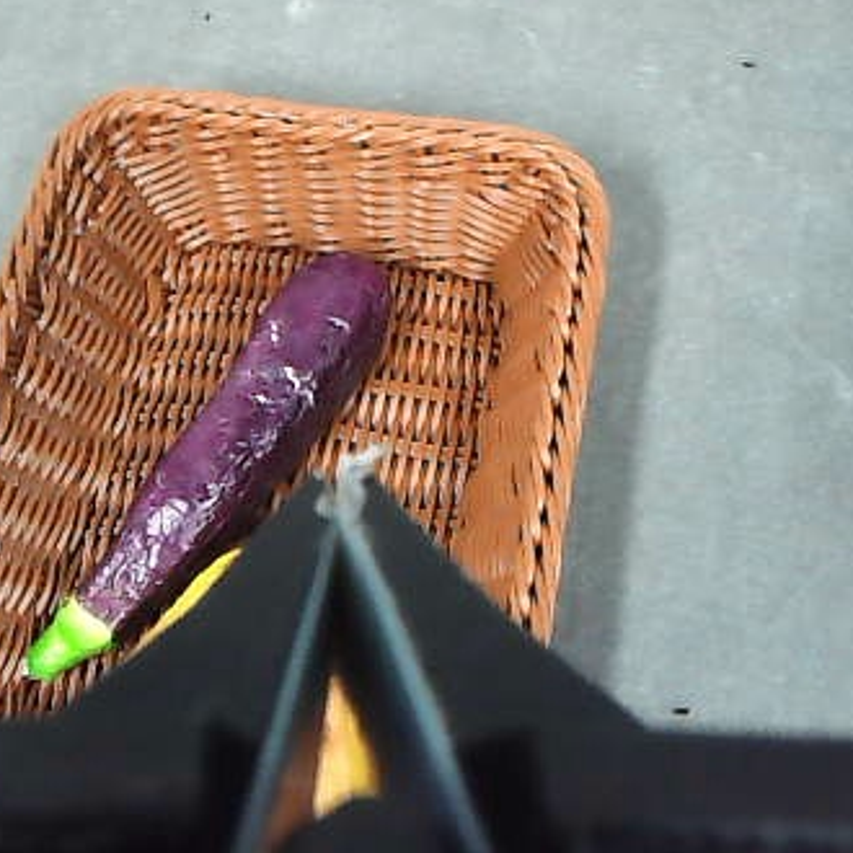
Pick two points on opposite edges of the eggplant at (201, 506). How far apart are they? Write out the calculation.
Actual size ≈ 14.8 cm
Edge pixels: (103, 649), (370, 262)
Size in pixels = sqrt((370 - 103)^2 + (649 - 262)^2) = 470 px
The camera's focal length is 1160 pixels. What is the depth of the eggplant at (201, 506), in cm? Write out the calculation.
Depth = focal length * actual size / size in pixels = 1160 * 14.8 / 470 = 36.5 cm
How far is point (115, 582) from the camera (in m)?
0.354
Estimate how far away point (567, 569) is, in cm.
38.9
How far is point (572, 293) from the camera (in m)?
0.360
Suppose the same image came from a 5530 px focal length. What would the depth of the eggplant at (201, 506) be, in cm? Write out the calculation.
Depth = focal length * actual size / size in pixels = 5530 * 14.8 / 470 = 174.1 cm
